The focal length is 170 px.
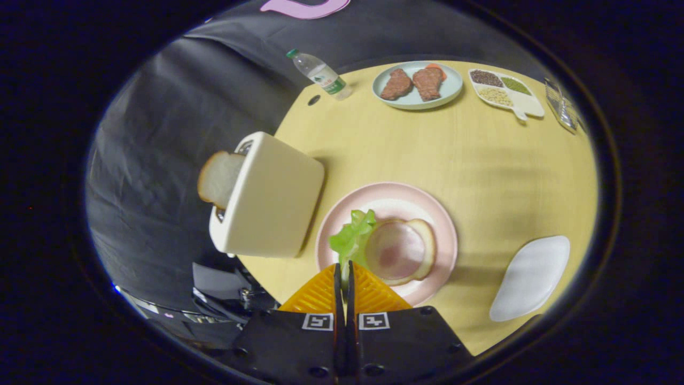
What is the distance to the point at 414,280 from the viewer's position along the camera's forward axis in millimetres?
198

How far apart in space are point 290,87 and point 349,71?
1.022 feet

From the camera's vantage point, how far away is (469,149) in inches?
8.46

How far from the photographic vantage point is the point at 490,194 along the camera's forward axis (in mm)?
184

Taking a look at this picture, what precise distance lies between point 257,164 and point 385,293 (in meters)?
0.243

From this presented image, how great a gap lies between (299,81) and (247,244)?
81.4cm

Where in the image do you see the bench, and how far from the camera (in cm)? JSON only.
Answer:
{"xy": [481, 161], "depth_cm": 20.1}

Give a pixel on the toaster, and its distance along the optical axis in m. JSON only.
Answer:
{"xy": [272, 198], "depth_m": 0.264}

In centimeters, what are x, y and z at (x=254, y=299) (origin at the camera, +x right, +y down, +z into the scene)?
(-46.0, 56.9, 64.9)

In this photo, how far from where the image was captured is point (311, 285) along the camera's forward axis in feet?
0.347

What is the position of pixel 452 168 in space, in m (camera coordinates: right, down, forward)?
(0.159, -0.053, 0.226)

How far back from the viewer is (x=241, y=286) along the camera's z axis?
2.312 ft

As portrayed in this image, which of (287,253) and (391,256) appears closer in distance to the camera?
(391,256)

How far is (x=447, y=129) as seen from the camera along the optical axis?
0.244 m

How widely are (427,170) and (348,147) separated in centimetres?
17.3

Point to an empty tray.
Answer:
(531,278)

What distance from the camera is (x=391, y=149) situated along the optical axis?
11.48 inches

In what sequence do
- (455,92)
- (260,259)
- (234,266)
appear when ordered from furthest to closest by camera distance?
(234,266)
(260,259)
(455,92)

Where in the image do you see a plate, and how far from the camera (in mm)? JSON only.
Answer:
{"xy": [443, 235], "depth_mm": 194}

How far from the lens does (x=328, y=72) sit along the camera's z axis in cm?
32.0

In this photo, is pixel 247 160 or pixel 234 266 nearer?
pixel 247 160
